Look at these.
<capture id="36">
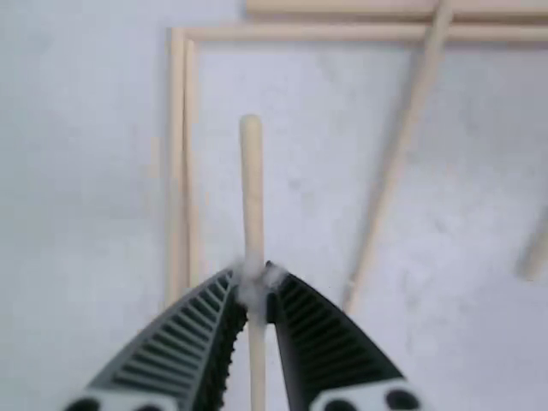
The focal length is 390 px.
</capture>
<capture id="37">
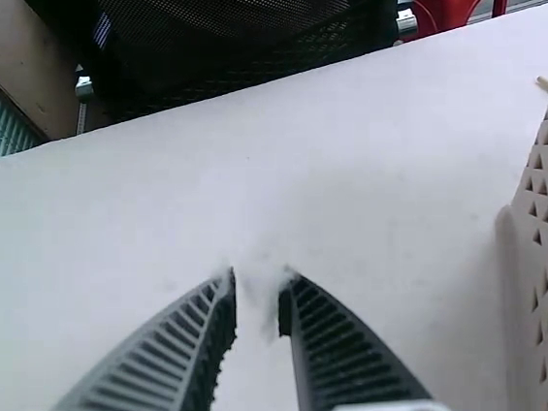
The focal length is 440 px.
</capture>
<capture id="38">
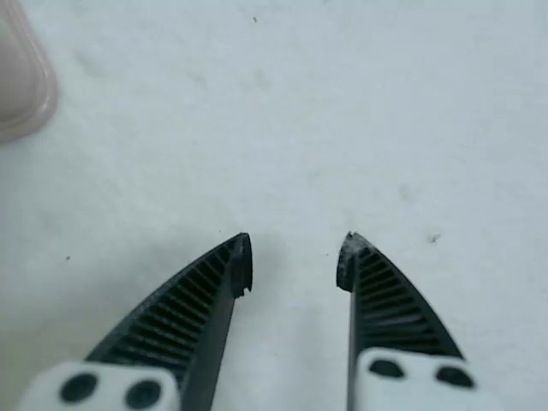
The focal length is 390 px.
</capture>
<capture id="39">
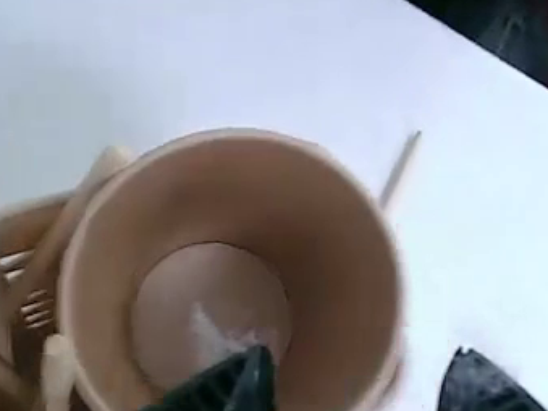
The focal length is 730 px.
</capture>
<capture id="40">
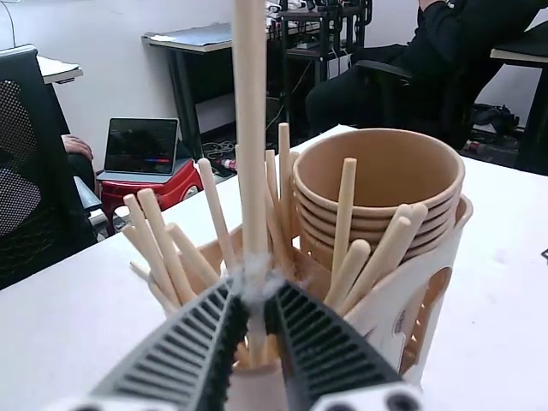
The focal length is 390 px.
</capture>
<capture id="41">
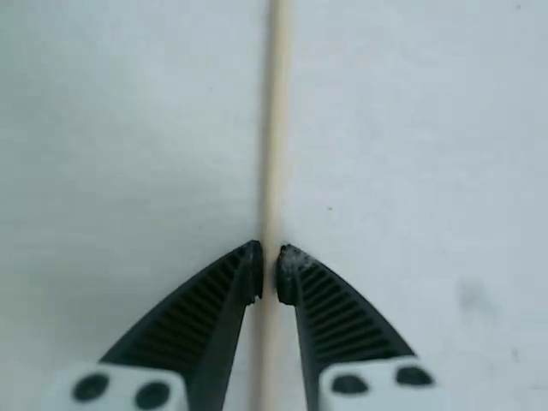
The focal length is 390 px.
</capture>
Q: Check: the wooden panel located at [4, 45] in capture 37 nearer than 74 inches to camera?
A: Yes
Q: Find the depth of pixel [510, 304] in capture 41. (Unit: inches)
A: ~6.1 inches
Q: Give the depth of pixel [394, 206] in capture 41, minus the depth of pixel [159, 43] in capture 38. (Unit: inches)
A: -1.5 inches
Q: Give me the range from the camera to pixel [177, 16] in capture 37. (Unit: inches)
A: ~21.2 inches
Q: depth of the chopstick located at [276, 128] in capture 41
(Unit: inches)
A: ~5.3 inches
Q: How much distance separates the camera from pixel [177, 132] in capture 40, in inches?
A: ~53.1 inches
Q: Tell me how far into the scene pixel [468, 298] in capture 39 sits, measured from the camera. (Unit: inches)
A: ~14.1 inches
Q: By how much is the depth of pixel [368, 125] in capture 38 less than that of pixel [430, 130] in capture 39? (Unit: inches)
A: 7.5 inches
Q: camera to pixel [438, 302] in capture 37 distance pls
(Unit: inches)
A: ~9.5 inches
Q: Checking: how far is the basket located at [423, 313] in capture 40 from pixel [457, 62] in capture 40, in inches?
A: ~59.0 inches
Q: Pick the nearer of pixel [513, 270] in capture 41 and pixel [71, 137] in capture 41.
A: Pixel [71, 137] in capture 41
